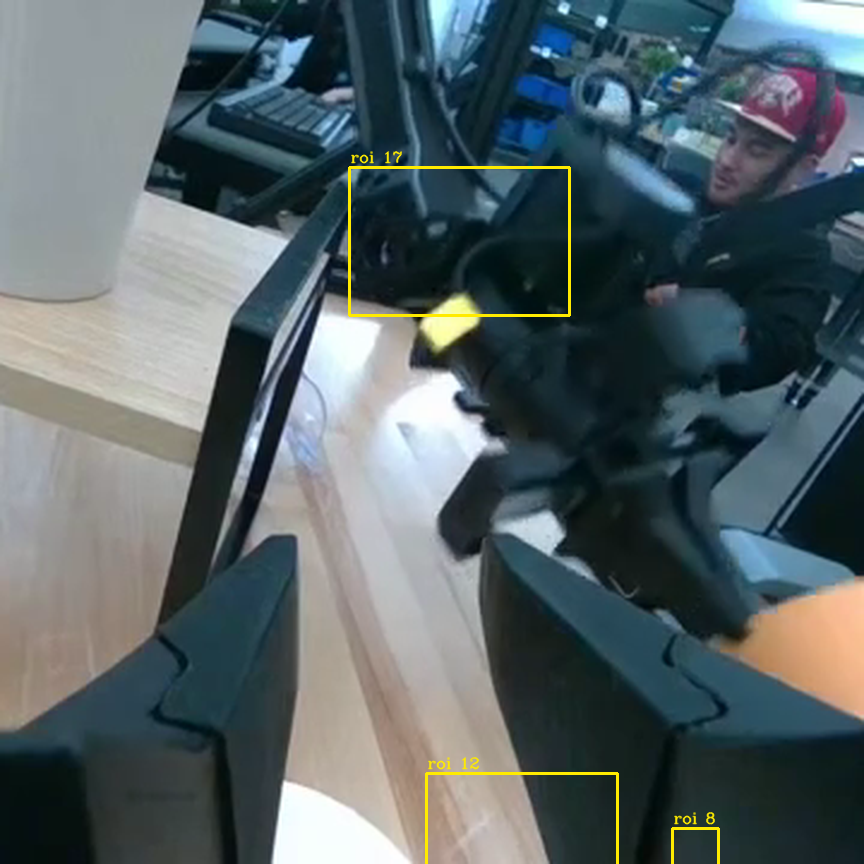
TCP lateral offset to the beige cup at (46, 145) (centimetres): 8.3 to the left
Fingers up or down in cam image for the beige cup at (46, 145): up
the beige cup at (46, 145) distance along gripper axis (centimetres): 12.1
